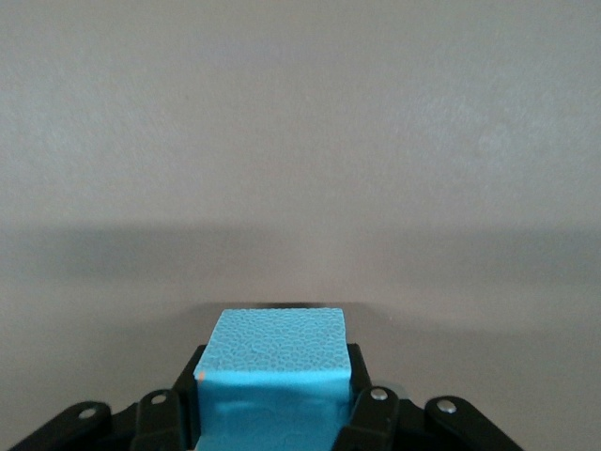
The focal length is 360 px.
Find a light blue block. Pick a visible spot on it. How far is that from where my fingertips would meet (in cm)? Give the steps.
Where the fingertips would meet: pixel (278, 359), depth ≈ 16.4 cm
Light blue block: pixel (272, 373), depth ≈ 12.1 cm
Ahead = object depth - fingertip depth = 12.1 - 16.4 = -4.3 cm
Right of the fingertips ≈ 0.1 cm
Down from the fingertips ≈ -1.1 cm
Distance = √(ahead² + right² + down²) = √((-4.3)² + 0.1² + (-1.1)²) = 4.4 cm
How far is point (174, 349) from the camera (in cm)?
21.0
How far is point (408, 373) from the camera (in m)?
0.208
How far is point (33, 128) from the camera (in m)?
0.199
